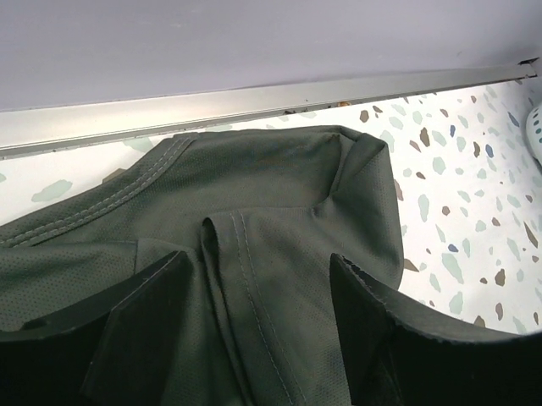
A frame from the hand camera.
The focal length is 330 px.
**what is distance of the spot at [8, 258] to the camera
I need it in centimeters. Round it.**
I'd estimate 12 centimeters.

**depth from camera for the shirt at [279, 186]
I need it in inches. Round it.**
I'd estimate 8 inches.

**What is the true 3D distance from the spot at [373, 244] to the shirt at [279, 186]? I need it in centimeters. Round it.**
Approximately 6 centimeters.

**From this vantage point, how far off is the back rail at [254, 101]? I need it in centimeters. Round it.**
It's 23 centimeters away.

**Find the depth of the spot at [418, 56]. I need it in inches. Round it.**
It's about 13 inches away.

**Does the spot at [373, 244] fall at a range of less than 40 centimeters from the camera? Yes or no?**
Yes

